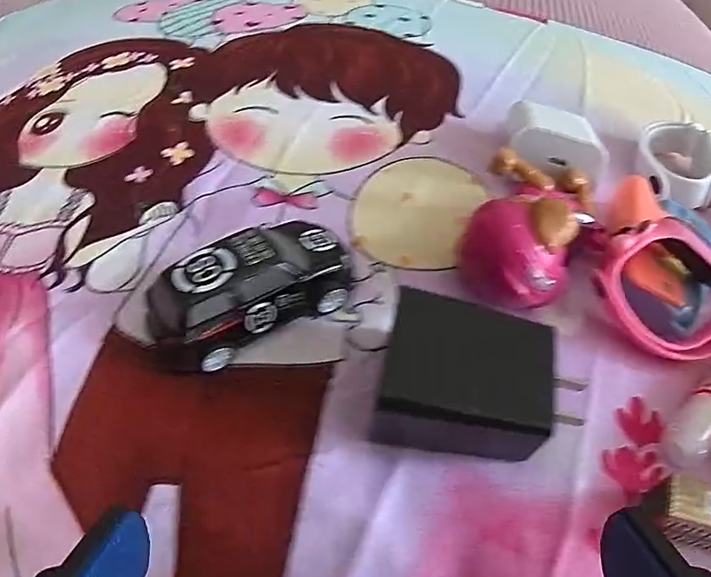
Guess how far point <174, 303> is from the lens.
16 centimetres from the camera.
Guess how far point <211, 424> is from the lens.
16 centimetres from the camera.
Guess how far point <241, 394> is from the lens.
16 centimetres from the camera.
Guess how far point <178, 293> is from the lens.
16 centimetres from the camera.
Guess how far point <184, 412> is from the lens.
16 centimetres from the camera.
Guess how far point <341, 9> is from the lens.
34 centimetres from the camera.
